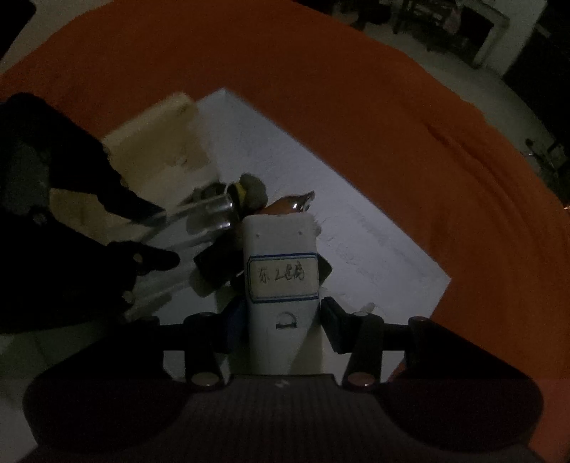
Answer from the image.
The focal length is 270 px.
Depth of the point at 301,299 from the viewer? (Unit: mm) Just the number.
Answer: 125
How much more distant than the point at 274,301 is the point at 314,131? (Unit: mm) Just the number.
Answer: 196
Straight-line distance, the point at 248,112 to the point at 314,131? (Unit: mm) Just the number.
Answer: 88
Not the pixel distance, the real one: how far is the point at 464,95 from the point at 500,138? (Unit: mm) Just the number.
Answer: 1349
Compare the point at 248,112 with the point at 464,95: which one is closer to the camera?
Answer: point at 248,112
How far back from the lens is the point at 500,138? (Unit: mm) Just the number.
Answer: 382
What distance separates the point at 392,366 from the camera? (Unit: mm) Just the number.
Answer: 183
